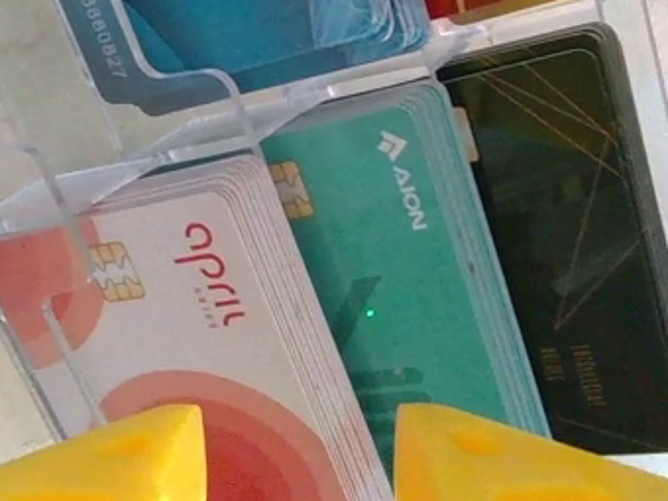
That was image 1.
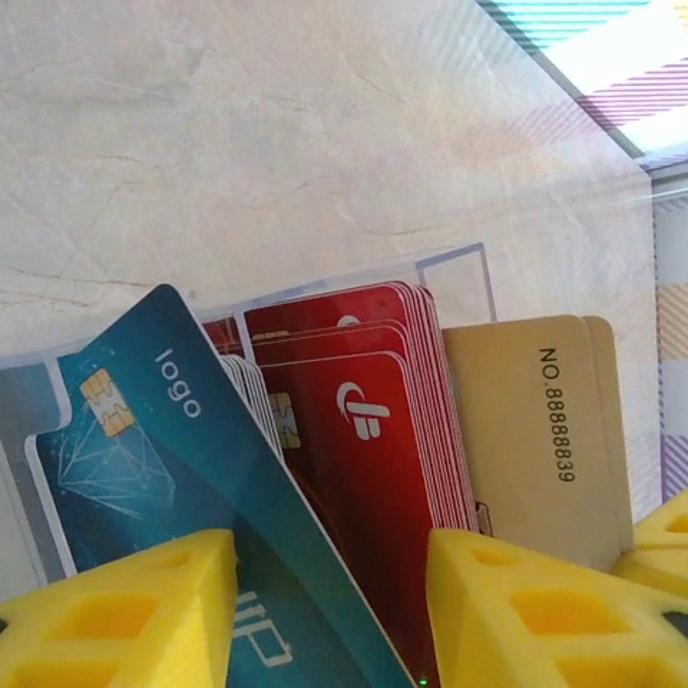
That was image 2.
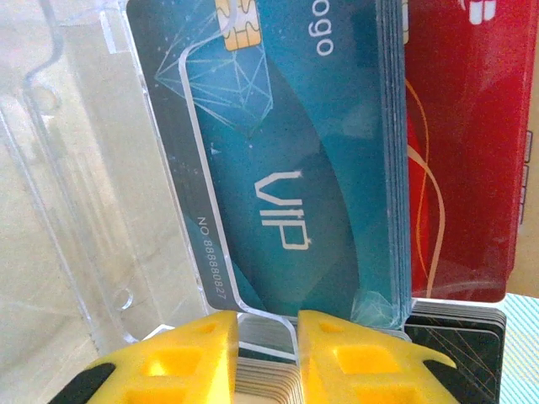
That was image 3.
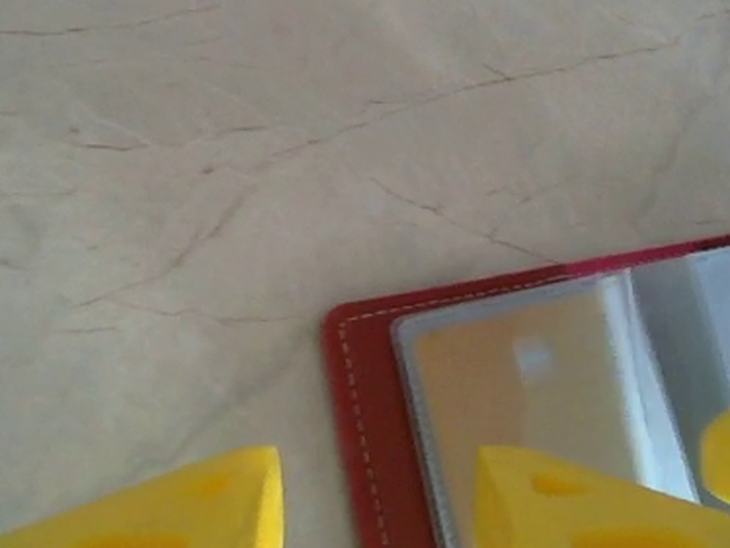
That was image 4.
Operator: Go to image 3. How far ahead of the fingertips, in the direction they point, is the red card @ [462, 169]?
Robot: 0.8cm
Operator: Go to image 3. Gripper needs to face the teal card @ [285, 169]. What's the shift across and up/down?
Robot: 0.4cm right / 4.6cm up
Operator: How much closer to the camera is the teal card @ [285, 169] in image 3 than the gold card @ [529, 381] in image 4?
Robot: 9.0cm
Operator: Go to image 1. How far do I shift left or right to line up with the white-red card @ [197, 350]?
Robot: 1.8cm left
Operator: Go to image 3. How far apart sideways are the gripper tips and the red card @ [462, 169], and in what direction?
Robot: 4.8cm right
